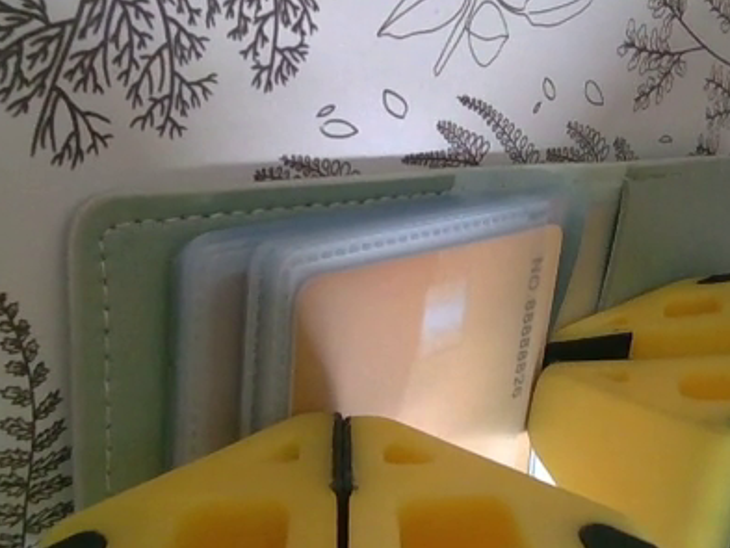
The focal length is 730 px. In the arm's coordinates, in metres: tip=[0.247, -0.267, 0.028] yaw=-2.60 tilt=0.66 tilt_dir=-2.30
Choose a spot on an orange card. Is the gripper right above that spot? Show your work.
Orange card: pixel (424, 333)
Spot straight below the gripper: (278, 399)
Error right in the picture ≈ 0.016 m
Error up in the picture ≈ 0.010 m
Picture right, in the arm's axes = (cos(yaw), sin(yaw)) = (cos(-2.60), sin(-2.60)) = (-0.857, -0.516)
Picture up, in the arm's axes = (-sin(yaw), cos(yaw)) = (0.516, -0.857)
Move = error right · picture right + error up · picture up = 0.016 · (-0.857, -0.516) + 0.010 · (0.516, -0.857) = (-0.009, -0.017) m
Target = tip + move = (0.247, -0.267) + (-0.009, -0.017) = (0.238, -0.284) m
Length of the move = √((-0.009)² + (-0.017)²) = 0.019 m
Lined up (within 0.02 m)? 0.019 < 0.02, so yes
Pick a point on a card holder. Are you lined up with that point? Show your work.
Card holder: pixel (117, 333)
Spot straight below the gripper: (278, 399)
Error right in the picture ≈ -0.023 m
Error up in the picture ≈ 0.018 m
Picture right, in the arm's axes = (cos(yaw), sin(yaw)) = (cos(-2.60), sin(-2.60)) = (-0.857, -0.516)
Picture up, in the arm's axes = (-sin(yaw), cos(yaw)) = (0.516, -0.857)
Move = error right · picture right + error up · picture up = -0.023 · (-0.857, -0.516) + 0.018 · (0.516, -0.857) = (0.029, -0.004) m
Target = tip + move = (0.247, -0.267) + (0.029, -0.004) = (0.276, -0.271) m
Length of the move = √(0.029² + (-0.004)²) = 0.029 m
Lined up (within 0.02 m)? 0.029 ≥ 0.02, so no
